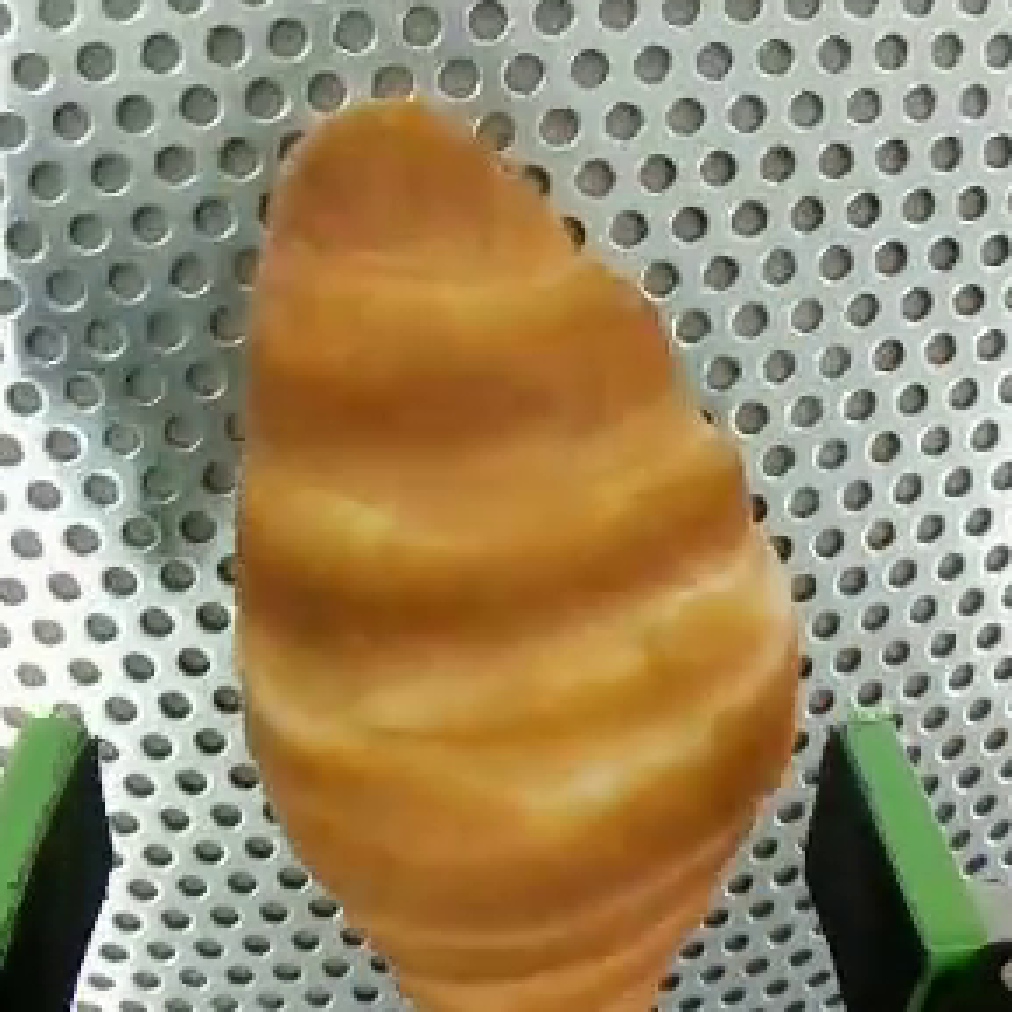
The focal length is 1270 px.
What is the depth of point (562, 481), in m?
0.130
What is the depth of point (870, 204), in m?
0.164
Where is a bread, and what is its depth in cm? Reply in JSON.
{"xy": [520, 632], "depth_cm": 12.9}
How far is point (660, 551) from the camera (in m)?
0.132
